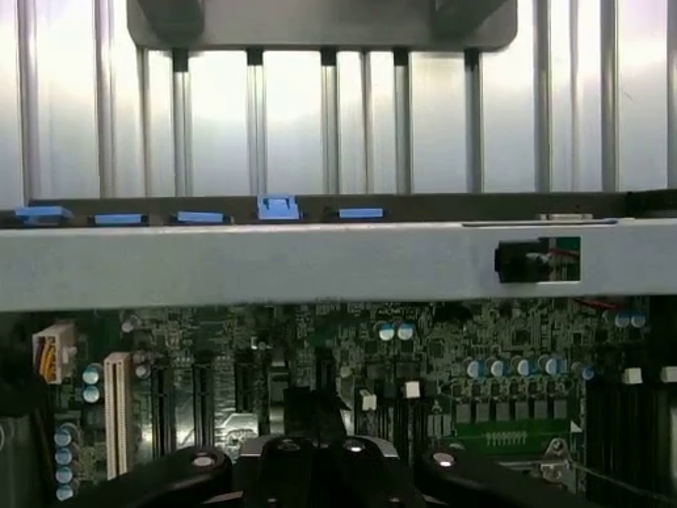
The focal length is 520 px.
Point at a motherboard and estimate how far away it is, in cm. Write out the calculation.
Location: (488, 376)
Endpoints: (55, 406), (627, 367)
Span in pixels = √((627 - 55)² + (406 - 367)²) = 573 px
Real span ≈ 29.1 cm
Distance from the camera = focal length · real span / span in pixels = 520 · 29.1 / 573 = 26.4 cm
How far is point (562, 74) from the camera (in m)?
0.287
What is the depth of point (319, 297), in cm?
11.0
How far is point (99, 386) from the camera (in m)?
0.251
